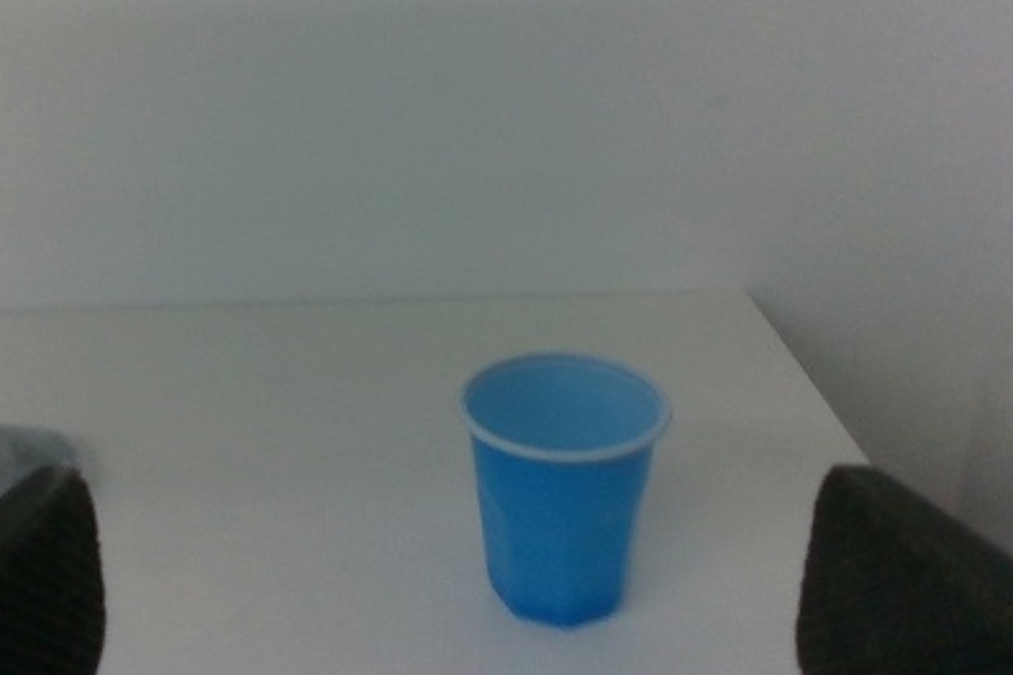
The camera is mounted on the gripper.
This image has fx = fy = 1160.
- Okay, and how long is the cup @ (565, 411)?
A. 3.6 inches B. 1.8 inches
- A. 3.6 inches
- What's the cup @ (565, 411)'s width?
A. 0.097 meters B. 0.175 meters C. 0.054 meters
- C. 0.054 meters
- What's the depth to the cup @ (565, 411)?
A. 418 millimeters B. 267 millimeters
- A. 418 millimeters
